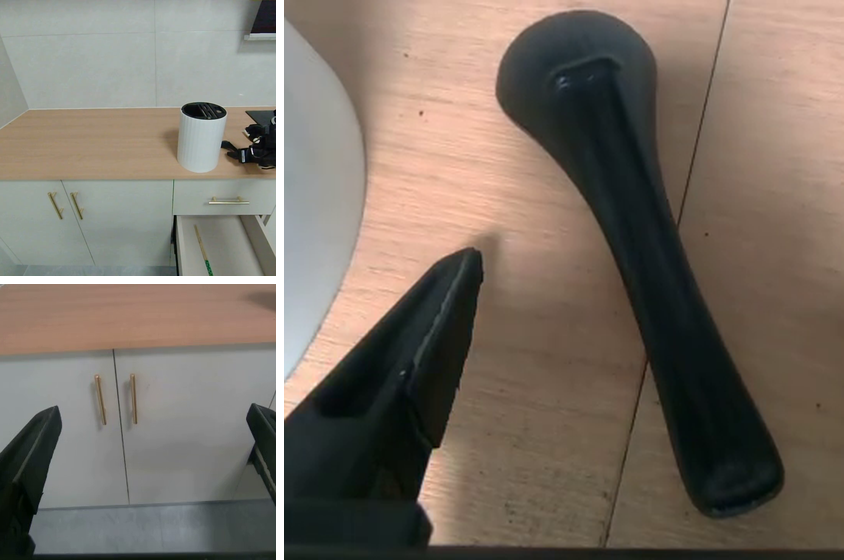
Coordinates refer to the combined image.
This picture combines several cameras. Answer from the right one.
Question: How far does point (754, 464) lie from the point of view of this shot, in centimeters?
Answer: 11.0 centimeters

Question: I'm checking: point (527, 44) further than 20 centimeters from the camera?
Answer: no

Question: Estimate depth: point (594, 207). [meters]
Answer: 0.137 meters

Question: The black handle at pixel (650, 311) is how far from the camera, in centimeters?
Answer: 12.6 centimeters

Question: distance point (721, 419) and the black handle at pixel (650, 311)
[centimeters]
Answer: 3.1 centimeters

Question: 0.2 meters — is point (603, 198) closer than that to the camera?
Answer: yes

